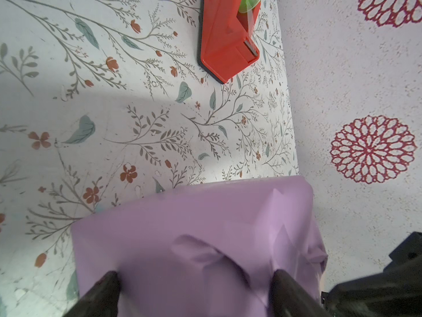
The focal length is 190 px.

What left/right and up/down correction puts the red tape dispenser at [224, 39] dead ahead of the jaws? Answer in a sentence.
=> Jog 3.1 centimeters to the right and 11.6 centimeters up.
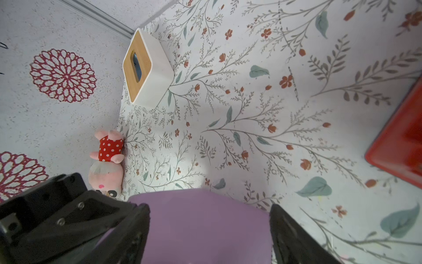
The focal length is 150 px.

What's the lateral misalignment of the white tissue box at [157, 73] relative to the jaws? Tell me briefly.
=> 12.0 centimeters to the left.
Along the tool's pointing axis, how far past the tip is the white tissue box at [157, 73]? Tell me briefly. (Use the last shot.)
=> The white tissue box at [157, 73]: 29.1 centimeters.
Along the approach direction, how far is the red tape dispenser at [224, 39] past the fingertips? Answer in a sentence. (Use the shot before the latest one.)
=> It's 22.6 centimeters.
